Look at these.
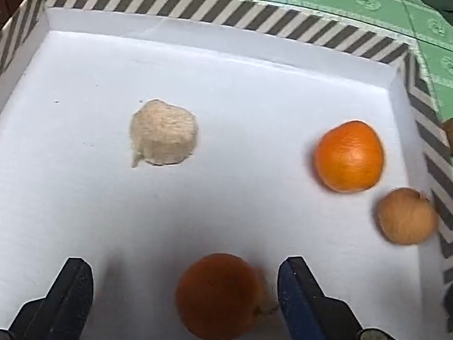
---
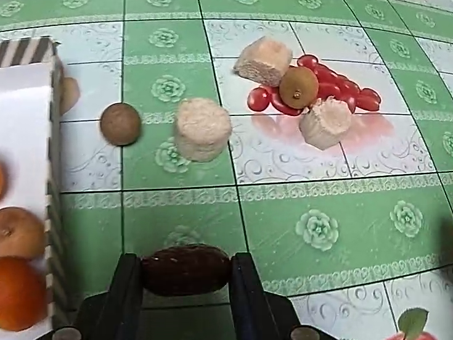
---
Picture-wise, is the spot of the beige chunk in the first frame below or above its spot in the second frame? Below.
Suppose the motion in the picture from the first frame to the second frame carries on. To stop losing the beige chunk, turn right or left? Right.
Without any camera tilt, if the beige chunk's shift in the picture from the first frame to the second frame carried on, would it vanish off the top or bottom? Top.
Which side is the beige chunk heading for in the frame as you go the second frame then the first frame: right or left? Left.
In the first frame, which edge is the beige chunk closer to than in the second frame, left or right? Left.
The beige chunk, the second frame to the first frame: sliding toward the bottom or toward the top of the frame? Toward the bottom.
